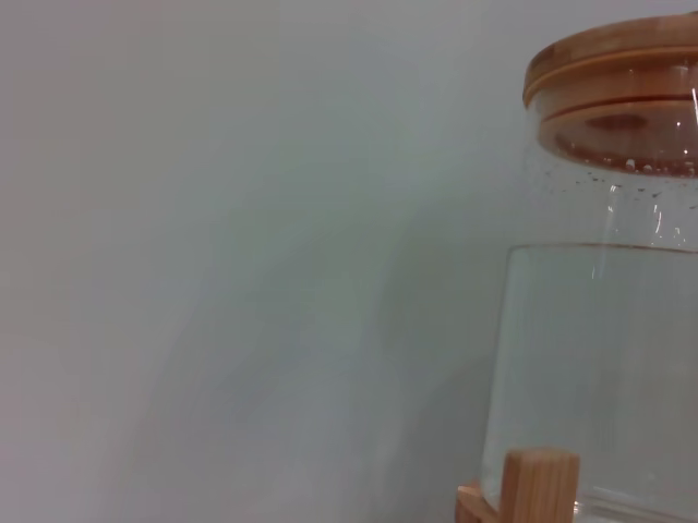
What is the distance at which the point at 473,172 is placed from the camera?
0.450 m

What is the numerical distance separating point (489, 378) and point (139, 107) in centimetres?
28.8

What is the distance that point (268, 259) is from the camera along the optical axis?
42.8 cm

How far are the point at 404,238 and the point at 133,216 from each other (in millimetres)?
173

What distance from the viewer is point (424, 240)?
0.445 meters

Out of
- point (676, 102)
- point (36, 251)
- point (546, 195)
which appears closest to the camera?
point (676, 102)

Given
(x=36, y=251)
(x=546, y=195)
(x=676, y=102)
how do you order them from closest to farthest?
(x=676, y=102) → (x=546, y=195) → (x=36, y=251)

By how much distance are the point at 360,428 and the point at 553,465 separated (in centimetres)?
19.5

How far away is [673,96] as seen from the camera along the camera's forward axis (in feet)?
0.874

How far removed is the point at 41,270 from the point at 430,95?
27.1 centimetres

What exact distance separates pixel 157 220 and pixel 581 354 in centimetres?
26.2

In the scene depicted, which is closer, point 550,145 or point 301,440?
point 550,145

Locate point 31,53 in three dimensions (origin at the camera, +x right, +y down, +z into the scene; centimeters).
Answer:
(-18.9, -12.8, 40.8)

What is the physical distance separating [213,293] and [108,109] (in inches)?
5.15

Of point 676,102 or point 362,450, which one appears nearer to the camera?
point 676,102

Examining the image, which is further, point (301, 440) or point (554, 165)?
point (301, 440)

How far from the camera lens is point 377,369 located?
0.440 m

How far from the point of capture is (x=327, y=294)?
0.434 metres

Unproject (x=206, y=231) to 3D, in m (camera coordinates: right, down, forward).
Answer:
(-0.086, -0.021, 0.422)

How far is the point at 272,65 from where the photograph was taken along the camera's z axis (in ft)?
1.414

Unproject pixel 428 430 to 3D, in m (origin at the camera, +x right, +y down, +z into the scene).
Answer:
(0.058, 0.112, 0.446)

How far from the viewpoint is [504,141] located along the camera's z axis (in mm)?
453

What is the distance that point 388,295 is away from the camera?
17.35 inches
